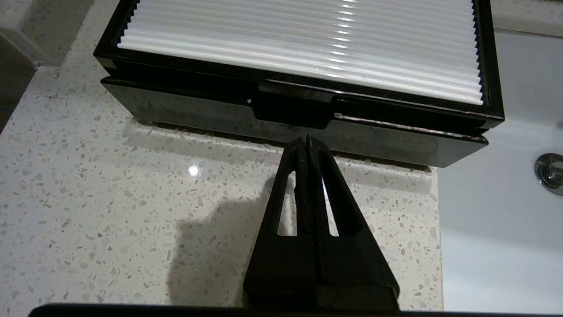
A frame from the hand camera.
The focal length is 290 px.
Tell me the distance between the camera and the point at <220, 287>.
1. 8 centimetres 2. 17 centimetres 3. 4 centimetres 4. 36 centimetres
2. 17 centimetres

Tell me the distance between the camera and the point at <235, 133>.
1. 19 centimetres 2. 5 centimetres 3. 2 centimetres 4. 9 centimetres
1. 19 centimetres

Tell me the distance between the camera and the point at <482, 236>.
1. 33 centimetres 2. 47 centimetres 3. 66 centimetres 4. 23 centimetres
1. 33 centimetres

Tell me the distance between the camera and the point at <498, 291>.
1. 31 centimetres 2. 66 centimetres 3. 140 centimetres
1. 31 centimetres

Tell me the distance between the camera and the point at <236, 43>.
1. 15 centimetres 2. 11 centimetres 3. 8 centimetres
1. 15 centimetres

Tell me the distance between the camera and the point at <60, 130>.
1. 15 centimetres 2. 20 centimetres 3. 10 centimetres 4. 29 centimetres
2. 20 centimetres

Find the distance between the point at <472, 97> and the camera.
1. 32 centimetres 2. 152 centimetres 3. 15 centimetres 4. 70 centimetres
3. 15 centimetres

